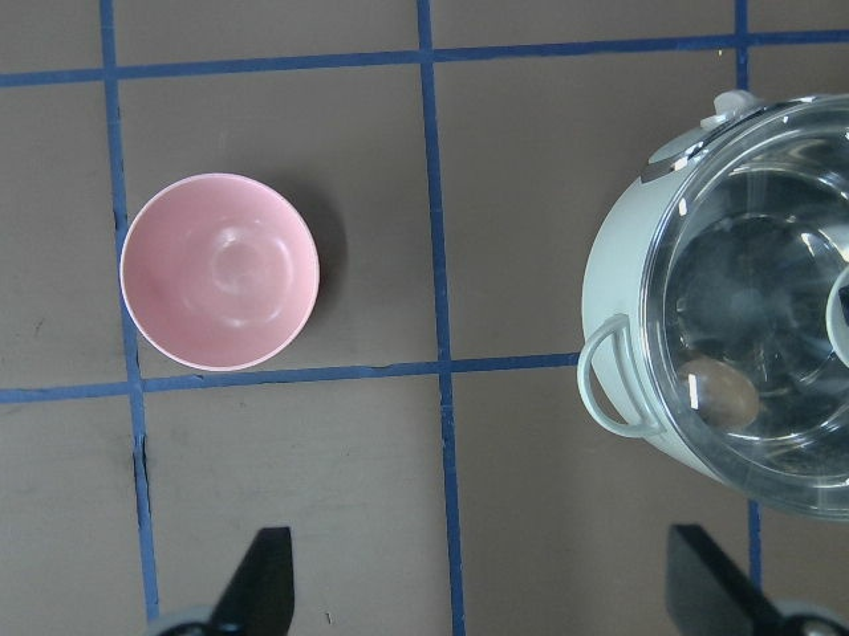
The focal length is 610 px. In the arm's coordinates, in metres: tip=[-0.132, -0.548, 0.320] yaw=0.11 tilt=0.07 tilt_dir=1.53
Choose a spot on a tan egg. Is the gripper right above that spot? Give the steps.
Tan egg: pixel (723, 396)
Going straight down, the gripper lands at: (440, 380)
Gap right in the image ≈ 0.188 m
Gap up in the image ≈ -0.005 m
Image right, in the arm's axes = (cos(yaw), sin(yaw)) = (cos(0.11), sin(0.11)) = (0.994, 0.110)
Image up, in the arm's axes = (-sin(yaw), cos(yaw)) = (-0.110, 0.994)
Move = gap right × image right + gap up × image up = 0.188 × (0.994, 0.110) + (-0.005) × (-0.110, 0.994) = (0.187, 0.016) m
Target = tip + move = (-0.132, -0.548) + (0.187, 0.016) = (0.055, -0.532) m
Length of the move = √(0.187² + 0.016²) = 0.188 m
Lined up (within 0.02 m)? 0.188 ≥ 0.02, so no
